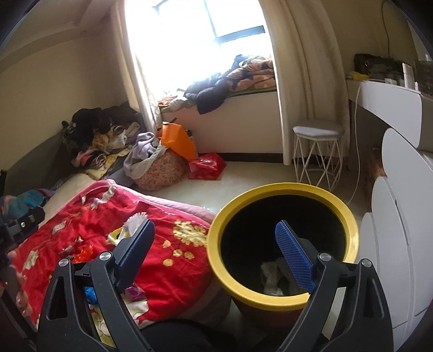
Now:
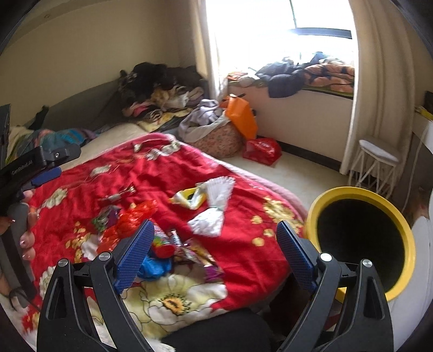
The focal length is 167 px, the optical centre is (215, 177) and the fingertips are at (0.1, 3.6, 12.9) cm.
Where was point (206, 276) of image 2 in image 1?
[131, 296]
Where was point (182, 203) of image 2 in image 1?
[112, 242]
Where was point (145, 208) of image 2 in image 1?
[84, 253]
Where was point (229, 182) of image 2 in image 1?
[142, 217]
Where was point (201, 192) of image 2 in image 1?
[126, 230]
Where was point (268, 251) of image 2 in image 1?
[179, 269]
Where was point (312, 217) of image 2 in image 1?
[214, 229]
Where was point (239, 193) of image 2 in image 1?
[155, 223]
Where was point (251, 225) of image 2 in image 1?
[162, 249]
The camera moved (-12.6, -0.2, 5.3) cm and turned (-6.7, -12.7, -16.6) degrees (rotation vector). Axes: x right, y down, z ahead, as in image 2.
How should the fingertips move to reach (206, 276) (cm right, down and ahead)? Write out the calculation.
Match in image 1: (131, 296)
Lens distortion: too large to triangulate
Depth ≈ 21.0 cm
Right of the camera ≈ -1.3 cm
Down from the camera ≈ 14.2 cm
Offset = (right, down, depth) − fingertips = (-1.3, 14.2, 21.0) − (0.1, 3.6, 12.9) = (-1.4, 10.6, 8.1) cm
Would the fingertips close on that exact spot? no
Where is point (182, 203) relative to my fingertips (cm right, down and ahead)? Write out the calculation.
Match in image 1: (112, 242)
Lens distortion: too large to triangulate
Depth ≈ 31.2 cm
Right of the camera = (x − centre x) × depth ÷ focal length = (182 − 215) × 31.2 ÷ 167 = -6.2 cm
Down from the camera = (y − centre y) × depth ÷ focal length = (203 − 177) × 31.2 ÷ 167 = 4.9 cm
Offset = (right, down, depth) − fingertips = (-6.2, 4.9, 31.2) − (0.1, 3.6, 12.9) = (-6.3, 1.3, 18.3) cm
Would the fingertips close on that exact spot? no
